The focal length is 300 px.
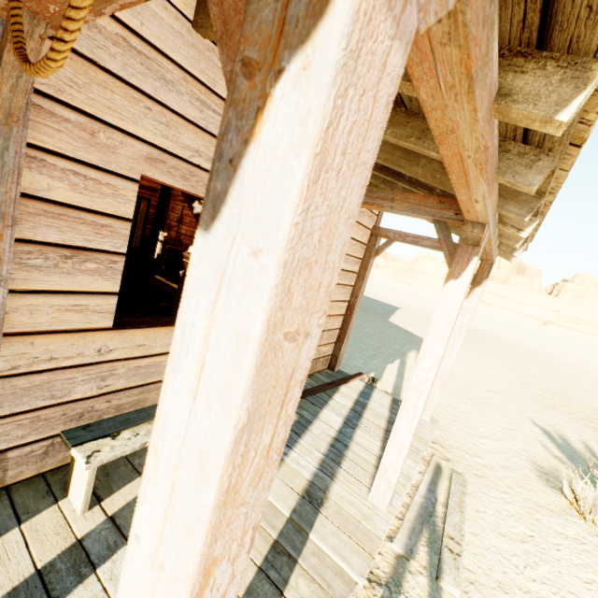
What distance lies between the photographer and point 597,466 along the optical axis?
5.96 meters

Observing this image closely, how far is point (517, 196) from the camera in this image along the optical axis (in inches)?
84.5

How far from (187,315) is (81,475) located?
2.23m

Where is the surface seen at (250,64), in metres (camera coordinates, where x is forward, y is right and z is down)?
(0.41, -0.07, -0.32)

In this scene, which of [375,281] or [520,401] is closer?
[520,401]

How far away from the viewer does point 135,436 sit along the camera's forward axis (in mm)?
2148

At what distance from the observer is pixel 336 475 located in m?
3.00

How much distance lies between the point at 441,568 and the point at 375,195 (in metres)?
3.51

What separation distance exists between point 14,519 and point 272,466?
234 cm

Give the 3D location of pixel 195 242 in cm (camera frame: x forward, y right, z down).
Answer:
(47, -16, -9)

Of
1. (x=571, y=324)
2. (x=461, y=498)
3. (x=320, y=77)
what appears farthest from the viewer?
(x=571, y=324)

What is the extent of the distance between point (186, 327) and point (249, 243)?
0.18 metres

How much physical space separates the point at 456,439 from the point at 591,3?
6043 millimetres

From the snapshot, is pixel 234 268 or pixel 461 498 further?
pixel 461 498

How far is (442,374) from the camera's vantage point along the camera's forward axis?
466cm

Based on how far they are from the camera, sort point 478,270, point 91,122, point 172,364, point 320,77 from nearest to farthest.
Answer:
point 320,77, point 172,364, point 91,122, point 478,270

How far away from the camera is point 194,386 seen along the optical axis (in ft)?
1.55

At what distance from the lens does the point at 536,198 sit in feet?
6.84

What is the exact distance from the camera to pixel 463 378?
947cm

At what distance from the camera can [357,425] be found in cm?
403

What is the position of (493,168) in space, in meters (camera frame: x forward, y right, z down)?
(1.54, 1.00, -0.67)

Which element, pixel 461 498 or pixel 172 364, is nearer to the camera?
pixel 172 364

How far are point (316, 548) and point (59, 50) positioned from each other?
295 centimetres
